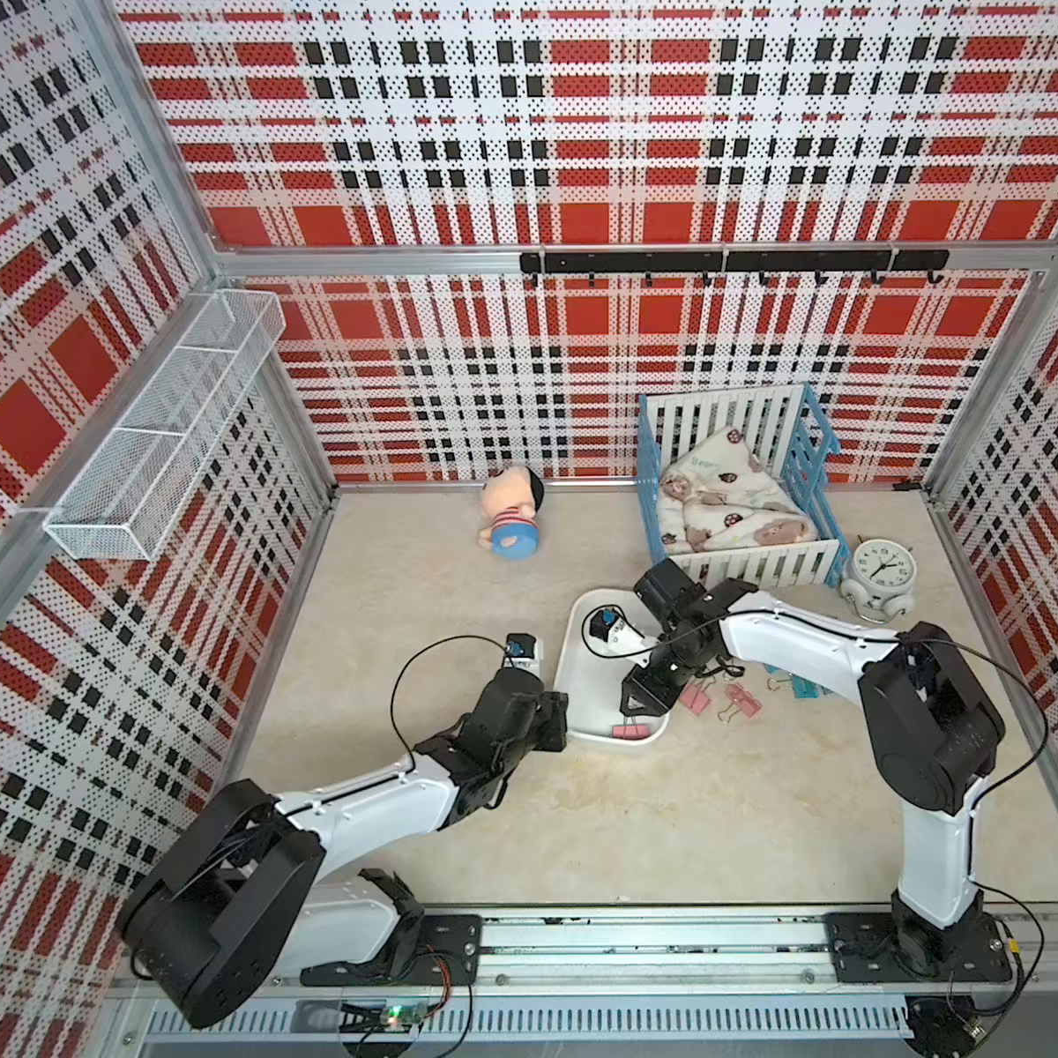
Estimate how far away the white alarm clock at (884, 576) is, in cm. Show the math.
True size ≈ 10.0 cm
Edges: (853, 566), (915, 585)
Apparent size = sqrt((915 - 853)^2 + (585 - 566)^2) = 65 px
Focal length ≈ 650 px
Depth = focal length * true size / apparent size = 650 * 10.0 / 65 = 100.0 cm
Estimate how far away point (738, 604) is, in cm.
67.4
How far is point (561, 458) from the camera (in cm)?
126.4
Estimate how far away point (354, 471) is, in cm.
126.7
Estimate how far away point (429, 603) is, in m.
1.07
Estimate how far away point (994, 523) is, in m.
1.11
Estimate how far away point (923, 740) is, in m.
0.50
